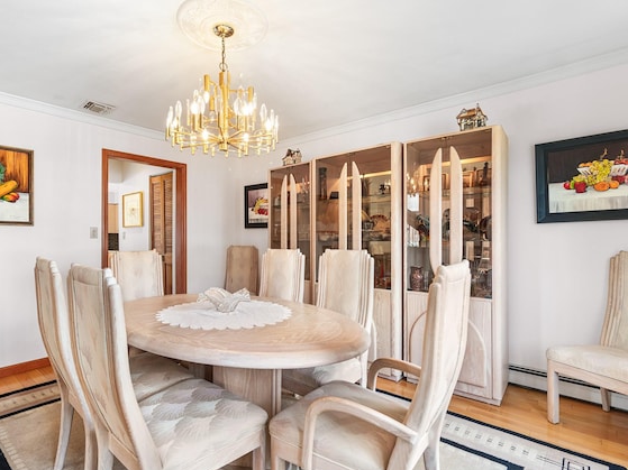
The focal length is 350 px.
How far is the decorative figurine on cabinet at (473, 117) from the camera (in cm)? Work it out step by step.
Edge pixels: (457, 125), (486, 115)
Actual size ≈ 22.6 cm
Size in pixels = √((486 - 457)² + (125 - 115)²) = 31 px
Distance = focal length · actual size / size in pixels = 350 · 22.6 / 31 = 255.2 cm
